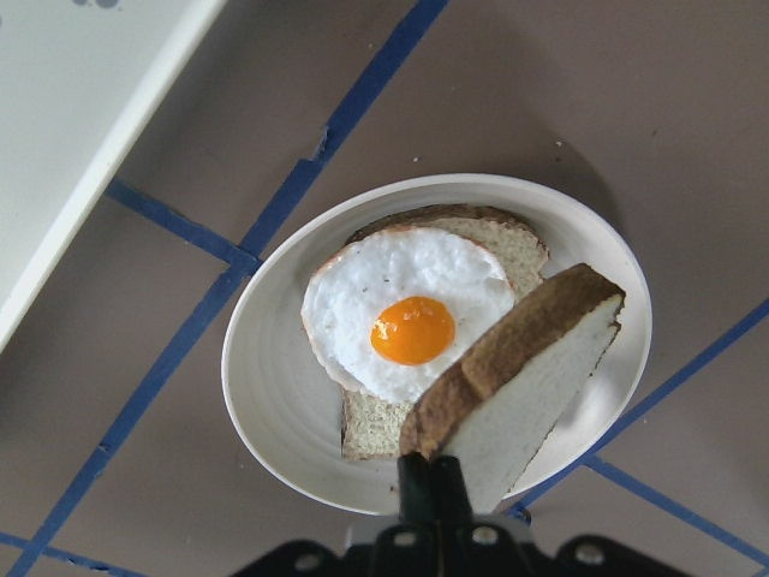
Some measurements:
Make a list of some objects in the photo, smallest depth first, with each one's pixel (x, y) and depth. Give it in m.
1. white tray: [81, 79]; 0.199 m
2. fried egg: [393, 309]; 0.232 m
3. white oval plate: [280, 402]; 0.274 m

